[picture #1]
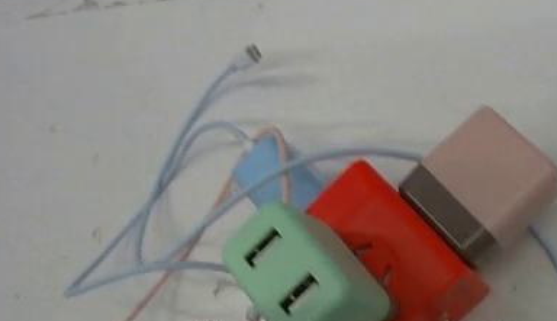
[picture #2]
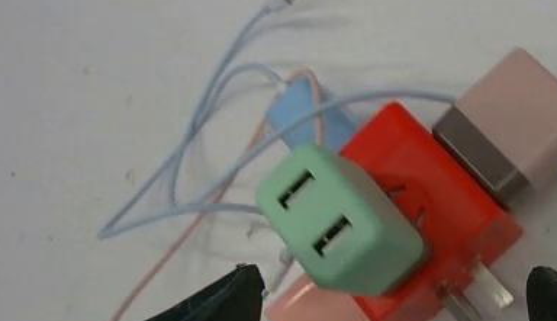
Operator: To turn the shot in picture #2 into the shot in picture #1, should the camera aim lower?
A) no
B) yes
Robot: A)
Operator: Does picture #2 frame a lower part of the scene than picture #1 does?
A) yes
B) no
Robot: A)
